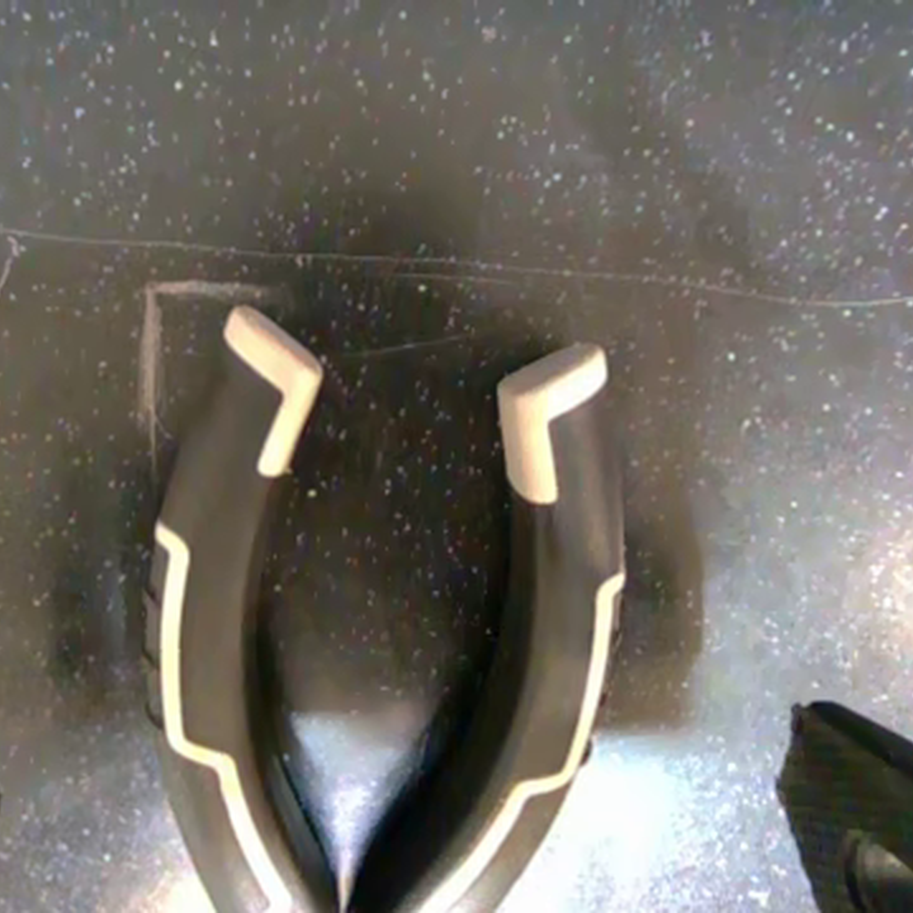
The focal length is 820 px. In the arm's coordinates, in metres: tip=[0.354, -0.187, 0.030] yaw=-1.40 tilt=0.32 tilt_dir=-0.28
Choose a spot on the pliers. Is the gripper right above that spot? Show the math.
Pliers: pixel (219, 597)
Spot straight below the gripper: (360, 692)
Error right in the picture ≈ -0.017 m
Error up in the picture ≈ 0.020 m
Picture right, in the arm's axes = (cos(yaw), sin(yaw)) = (cos(-1.40), sin(-1.40)) = (0.170, -0.985)
Picture up, in the arm's axes = (-sin(yaw), cos(yaw)) = (0.985, 0.170)
Move = error right × picture right + error up × picture up = -0.017 × (0.170, -0.985) + 0.020 × (0.985, 0.170) = (0.017, 0.020) m
Target = tip + move = (0.354, -0.187) + (0.017, 0.020) = (0.371, -0.167) m
Distance to move = √(0.017² + 0.020²) = 0.026 m
Lined up (within 0.02 m)? 0.026 ≥ 0.02, so no
